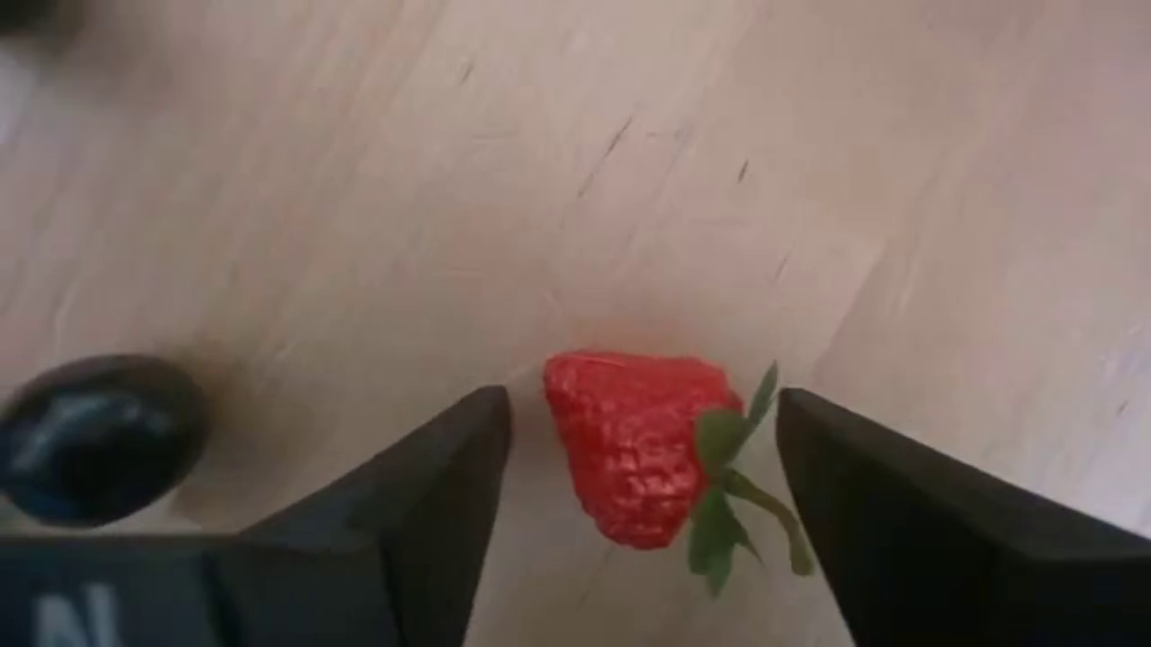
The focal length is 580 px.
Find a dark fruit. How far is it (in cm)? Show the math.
Location: (105, 421)
Opposite edges: (104, 356), (104, 522)
Apparent span = 522 - 356 = 166 px
Real span ~ 2.4 cm
Distance = focal length * real span / apparent span = 580 * 2.4 / 166 = 8.4 cm
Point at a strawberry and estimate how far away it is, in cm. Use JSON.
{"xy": [653, 425], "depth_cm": 8.5}
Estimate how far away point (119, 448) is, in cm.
8.0
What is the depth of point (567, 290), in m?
0.104
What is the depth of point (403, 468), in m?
0.071
